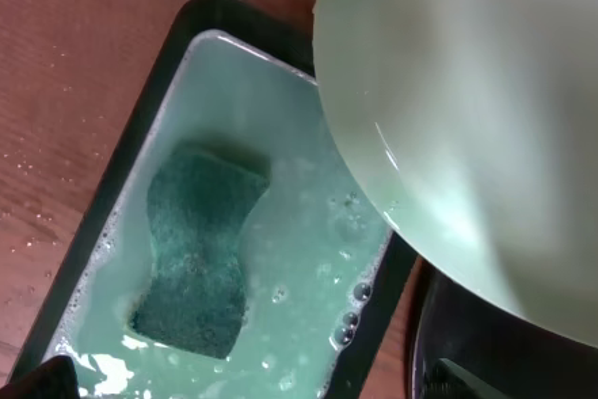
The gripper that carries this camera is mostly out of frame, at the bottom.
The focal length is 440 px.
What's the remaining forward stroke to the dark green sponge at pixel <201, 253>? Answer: 17.2 centimeters
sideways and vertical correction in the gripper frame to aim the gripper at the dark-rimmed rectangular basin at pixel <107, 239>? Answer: Left by 8.7 centimeters; down by 5.4 centimeters
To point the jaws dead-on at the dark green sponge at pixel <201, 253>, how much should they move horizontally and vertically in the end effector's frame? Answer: Left by 3.0 centimeters; down by 6.5 centimeters
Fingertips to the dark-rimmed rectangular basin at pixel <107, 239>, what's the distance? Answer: 19.7 centimeters
